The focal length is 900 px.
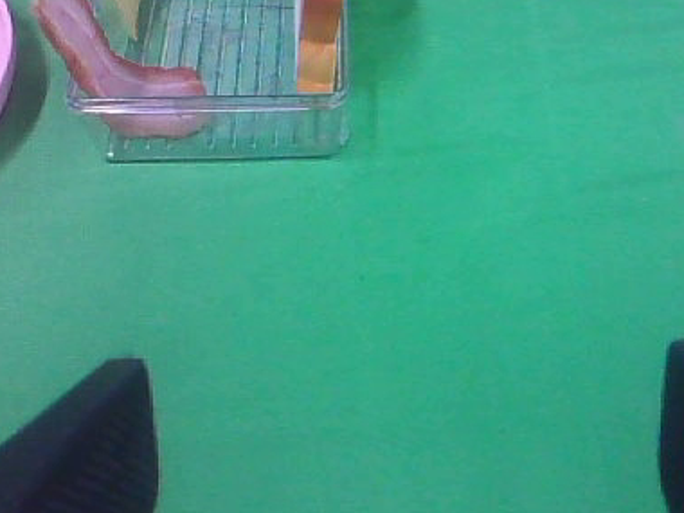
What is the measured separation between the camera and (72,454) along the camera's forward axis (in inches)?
3.78

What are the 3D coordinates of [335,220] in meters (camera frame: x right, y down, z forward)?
(-0.003, -0.017, 0.434)

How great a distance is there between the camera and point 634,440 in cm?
36.8

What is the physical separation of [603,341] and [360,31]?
0.755 feet

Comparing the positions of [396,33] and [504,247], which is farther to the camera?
[396,33]

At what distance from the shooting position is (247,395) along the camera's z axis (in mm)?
384

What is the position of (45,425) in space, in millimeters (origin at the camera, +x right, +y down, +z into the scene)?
(-31, 18, 100)

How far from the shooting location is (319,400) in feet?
1.25

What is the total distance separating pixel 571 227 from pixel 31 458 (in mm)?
365

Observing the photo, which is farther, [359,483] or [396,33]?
[396,33]

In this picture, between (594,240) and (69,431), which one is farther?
(594,240)

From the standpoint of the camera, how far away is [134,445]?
4.47 inches

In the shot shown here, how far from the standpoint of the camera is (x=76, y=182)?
450 mm

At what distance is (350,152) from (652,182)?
0.15 metres

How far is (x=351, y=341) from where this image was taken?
1.300 feet

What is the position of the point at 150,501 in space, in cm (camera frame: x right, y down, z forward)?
(-2.5, 3.1, 12.2)

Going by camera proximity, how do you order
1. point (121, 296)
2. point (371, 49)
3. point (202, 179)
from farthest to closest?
point (371, 49)
point (202, 179)
point (121, 296)

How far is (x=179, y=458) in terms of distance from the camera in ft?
1.21

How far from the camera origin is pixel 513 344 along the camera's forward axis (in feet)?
1.29

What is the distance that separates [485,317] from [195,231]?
142mm

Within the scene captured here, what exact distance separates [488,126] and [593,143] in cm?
5.5

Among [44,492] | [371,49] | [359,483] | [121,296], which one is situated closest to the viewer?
[44,492]

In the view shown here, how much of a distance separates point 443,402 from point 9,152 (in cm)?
25.2
